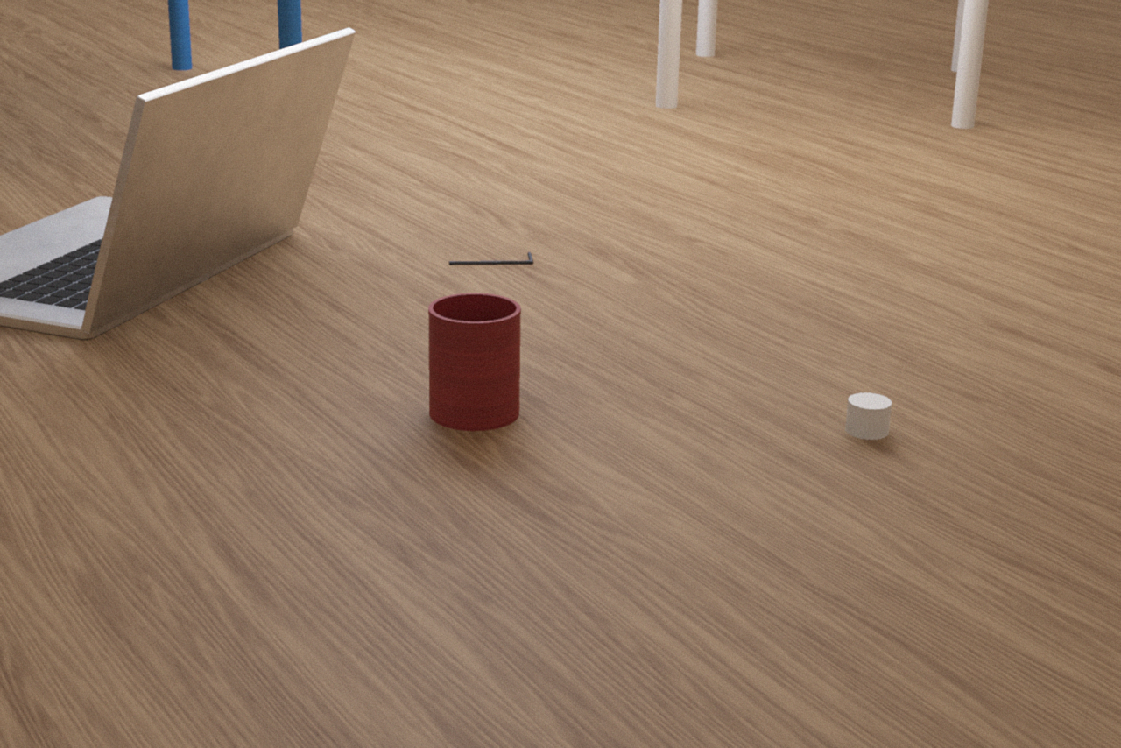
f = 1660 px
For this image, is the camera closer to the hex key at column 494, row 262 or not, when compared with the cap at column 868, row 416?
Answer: No.
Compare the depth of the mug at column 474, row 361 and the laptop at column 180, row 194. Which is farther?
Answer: laptop
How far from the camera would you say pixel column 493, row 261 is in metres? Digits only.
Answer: 1.52
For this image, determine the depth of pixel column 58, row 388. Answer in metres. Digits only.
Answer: 1.22
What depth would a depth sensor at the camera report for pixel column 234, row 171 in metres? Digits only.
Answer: 1.41
